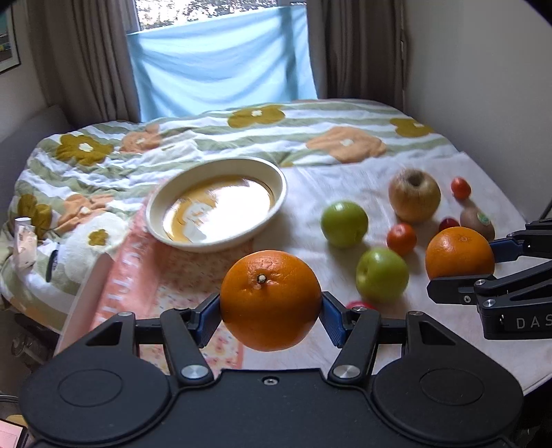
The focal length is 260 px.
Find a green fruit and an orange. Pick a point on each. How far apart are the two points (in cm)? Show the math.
Green fruit: pixel (344, 223), depth ≈ 26.9 cm
Orange: pixel (271, 294), depth ≈ 12.1 cm
Offset across the image ≈ 9.1 cm
Depth offset = 26.9 - 12.1 = 14.8 cm
Total distance = √(offset across the image² + depth offset²) = √(9.1² + 14.8²) = 17.4 cm
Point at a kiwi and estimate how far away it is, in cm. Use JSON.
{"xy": [472, 218], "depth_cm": 26.3}
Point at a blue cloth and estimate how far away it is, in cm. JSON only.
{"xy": [242, 59], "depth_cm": 127.3}
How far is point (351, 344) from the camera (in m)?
0.08
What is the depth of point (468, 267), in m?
0.14
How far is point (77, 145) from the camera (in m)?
0.92
